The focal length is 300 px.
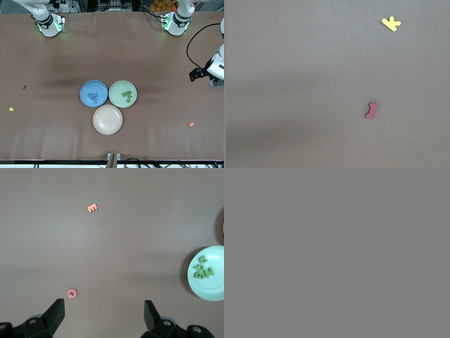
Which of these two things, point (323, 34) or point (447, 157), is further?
point (447, 157)

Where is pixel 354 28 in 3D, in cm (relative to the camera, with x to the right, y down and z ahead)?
(3.2, -10.7, 57.4)

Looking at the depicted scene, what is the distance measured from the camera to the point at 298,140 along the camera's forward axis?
1.967ft

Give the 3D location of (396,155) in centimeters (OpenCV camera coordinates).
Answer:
(12.1, 14.8, 62.0)

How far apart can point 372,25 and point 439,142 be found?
281mm

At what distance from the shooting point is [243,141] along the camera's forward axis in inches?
23.30

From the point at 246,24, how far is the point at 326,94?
0.203m

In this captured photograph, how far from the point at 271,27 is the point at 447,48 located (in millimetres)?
345

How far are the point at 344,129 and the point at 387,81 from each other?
0.416 feet

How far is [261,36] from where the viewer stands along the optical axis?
56.4cm

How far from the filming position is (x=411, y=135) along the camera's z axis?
616 mm

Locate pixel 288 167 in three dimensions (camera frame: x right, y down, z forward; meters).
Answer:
(-0.100, 0.171, 0.607)

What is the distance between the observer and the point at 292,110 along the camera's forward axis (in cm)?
58.9

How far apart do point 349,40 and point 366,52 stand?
1.61 inches

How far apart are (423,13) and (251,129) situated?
0.405 meters

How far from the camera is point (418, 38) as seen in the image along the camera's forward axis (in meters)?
0.586

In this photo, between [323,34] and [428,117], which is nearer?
[323,34]

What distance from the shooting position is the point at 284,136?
1.956ft

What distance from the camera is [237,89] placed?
0.575 metres

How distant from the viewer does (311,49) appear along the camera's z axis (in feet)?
1.885

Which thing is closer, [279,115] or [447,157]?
[279,115]
